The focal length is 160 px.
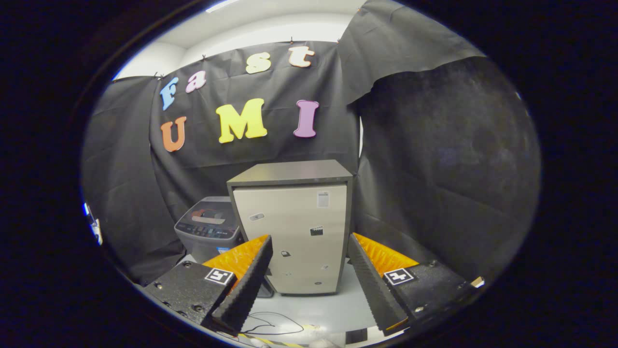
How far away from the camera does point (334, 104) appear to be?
92.7 cm

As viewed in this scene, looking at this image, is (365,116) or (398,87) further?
(365,116)

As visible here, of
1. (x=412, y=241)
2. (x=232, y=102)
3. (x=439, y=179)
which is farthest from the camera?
(x=232, y=102)

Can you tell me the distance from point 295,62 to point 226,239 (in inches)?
49.12

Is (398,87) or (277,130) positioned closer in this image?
(398,87)

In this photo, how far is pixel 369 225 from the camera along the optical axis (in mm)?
950

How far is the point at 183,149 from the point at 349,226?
1.287 metres

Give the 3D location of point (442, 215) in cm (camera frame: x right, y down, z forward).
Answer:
(48.8, 17.3, 41.0)

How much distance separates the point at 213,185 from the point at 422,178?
1.313 m

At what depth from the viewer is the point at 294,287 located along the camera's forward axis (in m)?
0.606

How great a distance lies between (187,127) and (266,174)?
3.217ft

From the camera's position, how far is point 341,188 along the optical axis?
1.468 ft

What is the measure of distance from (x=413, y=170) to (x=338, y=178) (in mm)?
373

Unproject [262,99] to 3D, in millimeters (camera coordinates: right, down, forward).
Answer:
(-338, -583, 883)

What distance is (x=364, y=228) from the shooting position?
99.6cm

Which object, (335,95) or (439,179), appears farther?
(335,95)

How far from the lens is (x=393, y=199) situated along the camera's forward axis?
2.369ft

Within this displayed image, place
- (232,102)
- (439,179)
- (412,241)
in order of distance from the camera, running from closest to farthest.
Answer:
1. (439,179)
2. (412,241)
3. (232,102)

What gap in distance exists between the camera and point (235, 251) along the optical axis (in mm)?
106

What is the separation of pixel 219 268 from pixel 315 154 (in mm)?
1007

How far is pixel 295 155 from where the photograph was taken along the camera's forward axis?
1.042 metres

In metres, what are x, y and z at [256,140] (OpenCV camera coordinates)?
(-0.380, -0.268, 0.971)

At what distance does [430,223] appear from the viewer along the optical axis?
469 millimetres
